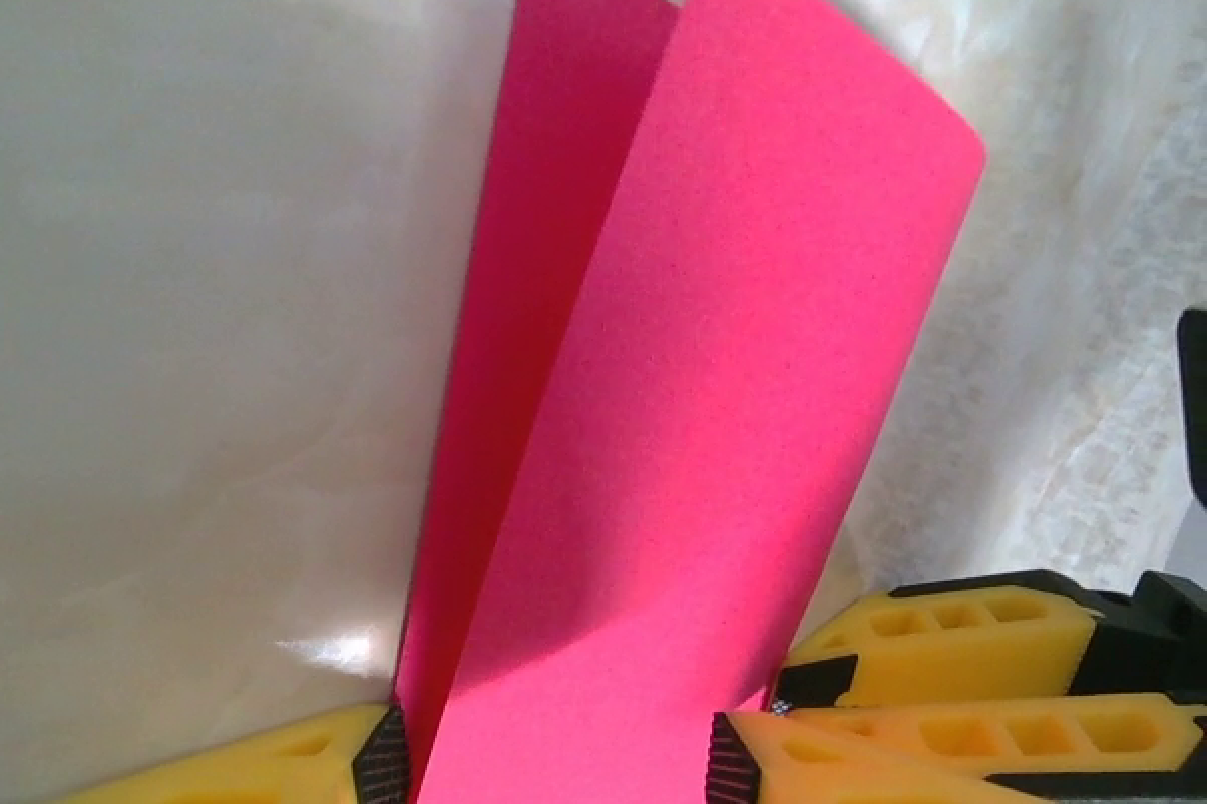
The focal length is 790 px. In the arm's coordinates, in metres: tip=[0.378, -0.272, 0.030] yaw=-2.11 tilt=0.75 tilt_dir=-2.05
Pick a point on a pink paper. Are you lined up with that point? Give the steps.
Pink paper: pixel (794, 189)
Spot straight below the gripper: (499, 698)
Gap right in the image ≈ 0.052 m
Gap up in the image ≈ 0.060 m
Image right, in the arm's axes = (cos(yaw), sin(yaw)) = (cos(-2.11), sin(-2.11)) = (-0.513, -0.858)
Image up, in the arm's axes = (-sin(yaw), cos(yaw)) = (0.858, -0.513)
Move = gap right × image right + gap up × image up = 0.052 × (-0.513, -0.858) + 0.060 × (0.858, -0.513) = (0.025, -0.075) m
New position = tip + move = (0.378, -0.272) + (0.025, -0.075) = (0.403, -0.347) m
Distance to move = √(0.025² + (-0.075)²) = 0.079 m
Lined up (within 0.02 m)? 0.079 ≥ 0.02, so no
